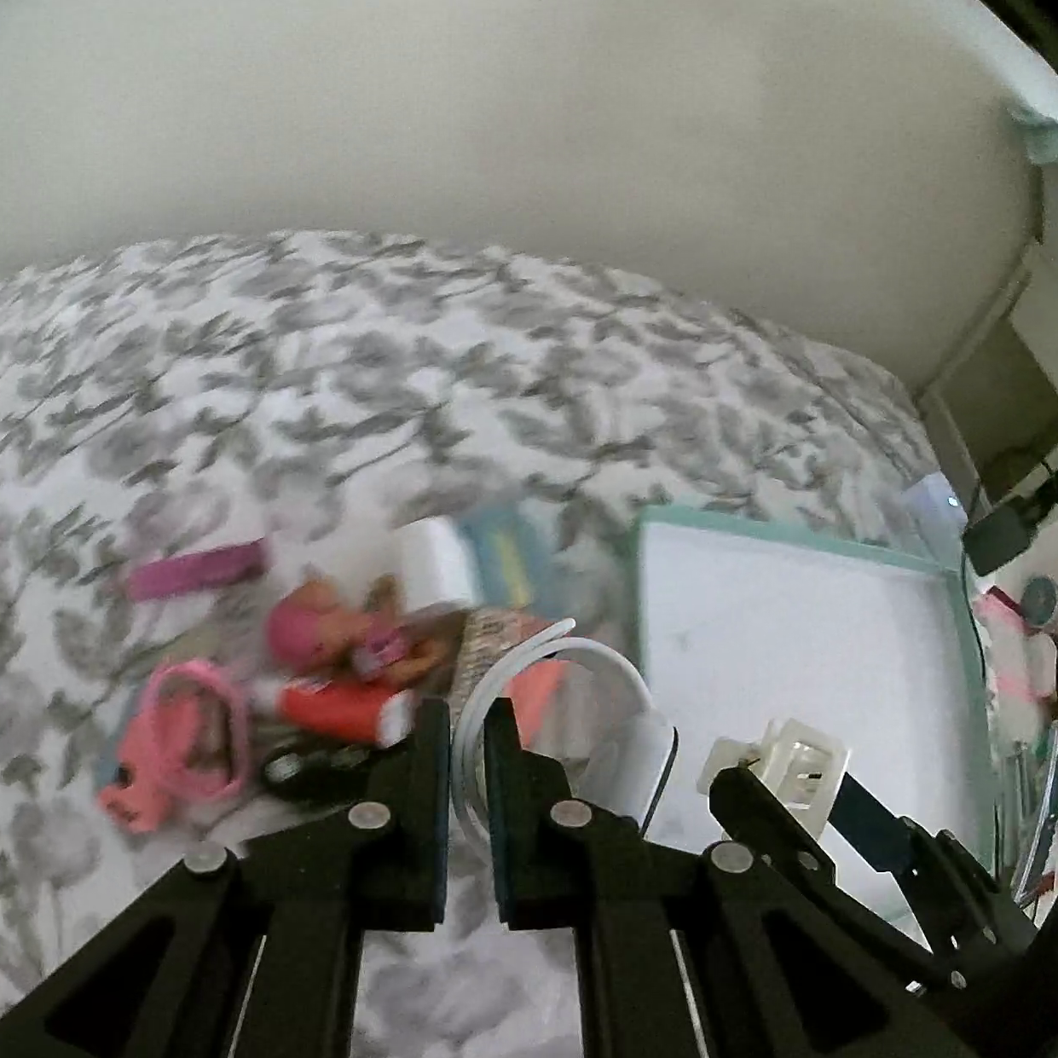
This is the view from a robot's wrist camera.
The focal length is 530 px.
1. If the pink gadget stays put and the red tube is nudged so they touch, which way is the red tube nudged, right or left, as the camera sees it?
left
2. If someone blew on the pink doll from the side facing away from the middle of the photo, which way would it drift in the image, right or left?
right
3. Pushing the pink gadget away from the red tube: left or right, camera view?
left
